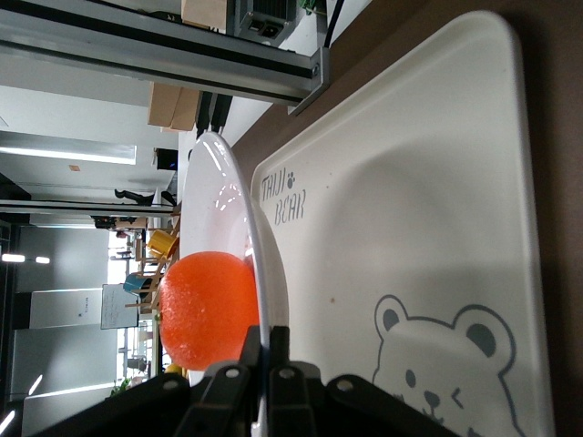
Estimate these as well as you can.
1. Please tell me the depth of pixel (x=567, y=178) as seen from the camera.
A. 1.5 in B. 0.8 in C. 6.0 in D. 3.0 in
C. 6.0 in
2. Work out which of the tray seen at (x=410, y=228) and pixel (x=526, y=307) is closer to the camera.
A. the tray seen at (x=410, y=228) B. pixel (x=526, y=307)
B. pixel (x=526, y=307)
3. Figure out whether pixel (x=420, y=351) or pixel (x=473, y=211) is nearer the camera.
A. pixel (x=473, y=211) B. pixel (x=420, y=351)
A. pixel (x=473, y=211)
4. Does the orange seen at (x=205, y=305) lie beyond 20 in of the camera?
A. No B. Yes
A. No
5. Give me the difference in range between pixel (x=190, y=120) and pixel (x=439, y=246), the first being farther.
A. 54.6 in B. 33.8 in C. 20.9 in
B. 33.8 in
6. In this picture, how far from the camera is pixel (x=531, y=259)?
A. 4.1 in B. 9.1 in C. 6.2 in
C. 6.2 in
